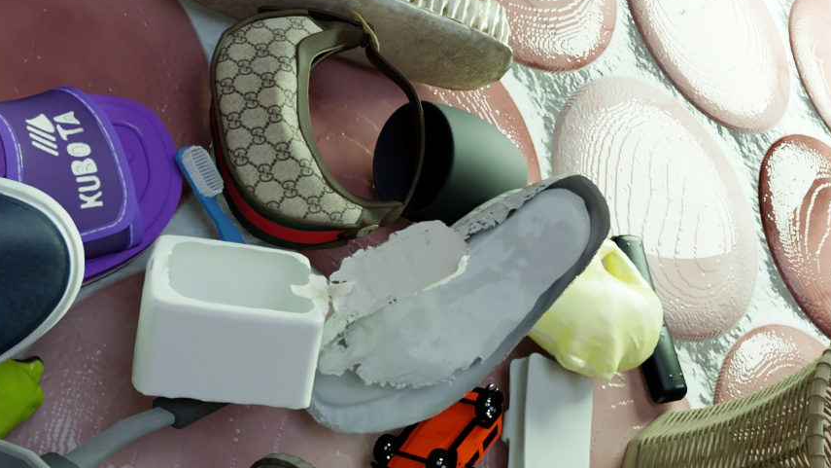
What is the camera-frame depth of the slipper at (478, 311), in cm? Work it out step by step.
Edge pixels: (332, 431), (592, 184)
Real size across the view ≈ 24.0 cm
Size in the image = √((592 − 332)² + (431 − 184)²) = 359 px
Focal length ≈ 890 px
Depth = focal length × real size / size in the image = 890 × 24.0 / 359 = 59.5 cm
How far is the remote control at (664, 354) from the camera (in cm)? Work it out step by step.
Edge pixels: (619, 235), (672, 402)
Real size across the view ≈ 15.2 cm
Size in the image = √((672 − 619)² + (402 − 235)²) = 175 px
Depth = focal length × real size / size in the image = 890 × 15.2 / 175 = 77.3 cm
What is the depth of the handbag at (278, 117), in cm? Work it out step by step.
Edge pixels: (316, 10), (316, 248)
Real size across the view ≈ 15.8 cm
Size in the image = 248 − 10 = 238 px
Depth = focal length × real size / size in the image = 890 × 15.8 / 238 = 59.1 cm
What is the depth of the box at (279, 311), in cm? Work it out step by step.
Edge pixels: (143, 284), (464, 269)
Real size across the view ≈ 18.2 cm
Size in the image = √((464 − 143)² + (284 − 269)²) = 321 px
Depth = focal length × real size / size in the image = 890 × 18.2 / 321 = 50.5 cm
